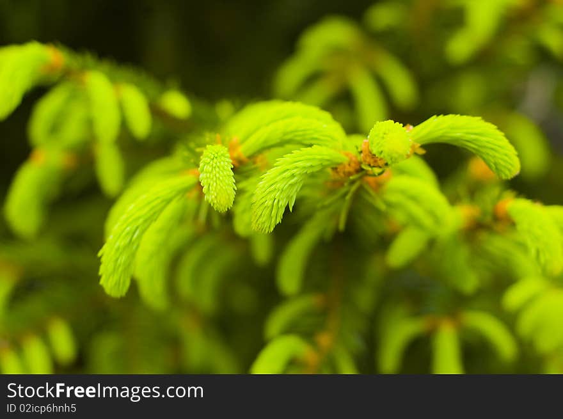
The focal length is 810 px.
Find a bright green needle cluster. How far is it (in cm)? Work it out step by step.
Position in the image: (217, 177)
Endpoints: (213, 145), (222, 212)
Size in the image = √((222 - 213)² + (212 - 145)²) = 68 px
Physical size ≈ 2.1 cm
Distance from the camera = focal length · physical size / size in the image = 810 · 2.1 / 68 = 25.0 cm
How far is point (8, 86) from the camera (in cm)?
29.6
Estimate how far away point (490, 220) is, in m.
0.309
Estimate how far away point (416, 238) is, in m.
0.314
